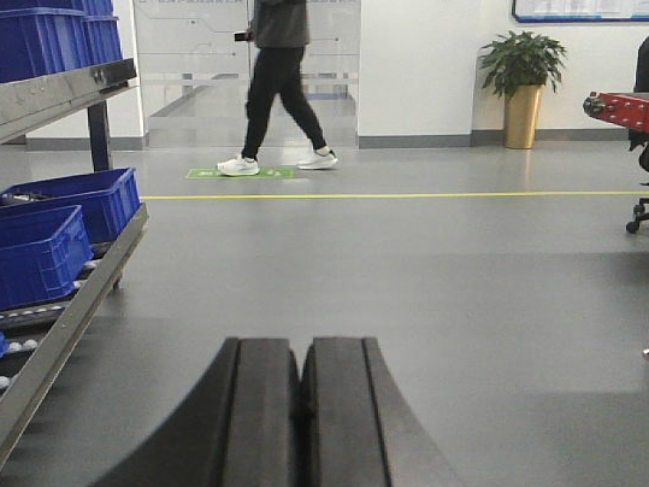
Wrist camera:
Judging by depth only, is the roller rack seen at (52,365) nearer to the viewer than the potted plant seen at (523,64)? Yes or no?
yes
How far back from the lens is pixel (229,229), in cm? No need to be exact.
301 centimetres
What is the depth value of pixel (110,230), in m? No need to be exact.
1.88 metres
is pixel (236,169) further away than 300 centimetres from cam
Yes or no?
yes
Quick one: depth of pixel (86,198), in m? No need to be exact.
1.83 metres
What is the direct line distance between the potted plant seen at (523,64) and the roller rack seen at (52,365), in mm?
4321 millimetres
